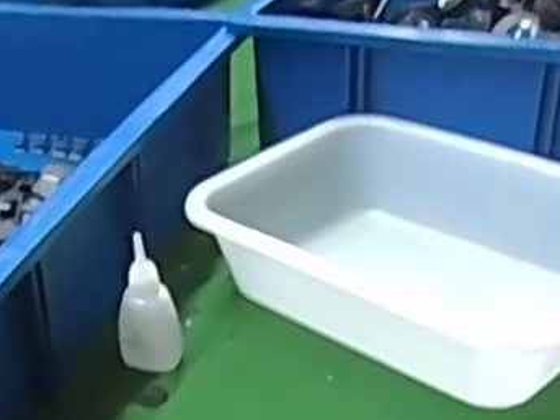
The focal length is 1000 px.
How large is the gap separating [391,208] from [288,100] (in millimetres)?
119

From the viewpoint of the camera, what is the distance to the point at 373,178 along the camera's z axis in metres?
0.701

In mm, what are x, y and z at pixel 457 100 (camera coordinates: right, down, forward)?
(118, -72, 707)

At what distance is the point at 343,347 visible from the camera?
577 millimetres

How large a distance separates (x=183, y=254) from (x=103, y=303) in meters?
0.104

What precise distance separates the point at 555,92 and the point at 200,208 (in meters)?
0.247

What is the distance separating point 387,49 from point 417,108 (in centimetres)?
5.4

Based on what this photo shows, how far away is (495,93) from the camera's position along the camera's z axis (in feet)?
2.263

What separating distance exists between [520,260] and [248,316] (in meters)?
0.170

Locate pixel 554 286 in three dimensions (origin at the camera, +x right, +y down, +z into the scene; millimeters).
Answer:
(161, 47, 617)

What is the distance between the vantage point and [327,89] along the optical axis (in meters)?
0.731

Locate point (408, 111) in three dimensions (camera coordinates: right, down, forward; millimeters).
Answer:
(89, -68, 729)

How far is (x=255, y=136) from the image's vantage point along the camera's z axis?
799mm

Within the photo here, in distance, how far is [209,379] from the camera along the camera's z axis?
554mm

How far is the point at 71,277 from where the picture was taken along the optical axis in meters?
0.521

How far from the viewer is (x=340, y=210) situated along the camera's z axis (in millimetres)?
700

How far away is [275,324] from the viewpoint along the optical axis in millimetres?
600
